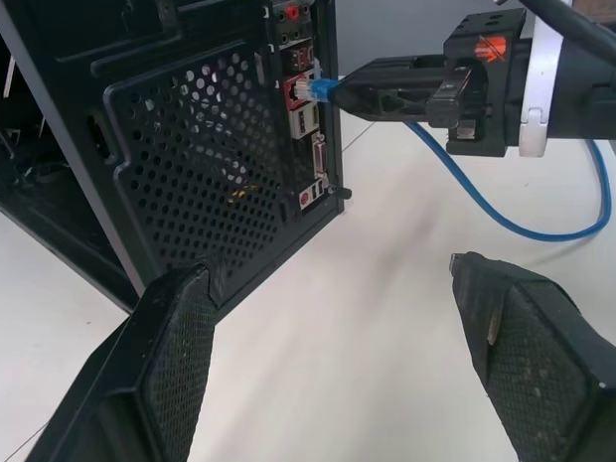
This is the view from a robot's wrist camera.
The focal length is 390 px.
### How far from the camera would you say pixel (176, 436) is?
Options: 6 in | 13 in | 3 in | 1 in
3 in

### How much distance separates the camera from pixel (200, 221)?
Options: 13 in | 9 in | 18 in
9 in

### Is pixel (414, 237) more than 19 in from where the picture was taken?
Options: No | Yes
No

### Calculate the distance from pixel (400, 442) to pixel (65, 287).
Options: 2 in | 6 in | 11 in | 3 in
11 in

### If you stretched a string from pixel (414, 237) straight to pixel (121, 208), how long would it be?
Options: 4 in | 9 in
9 in

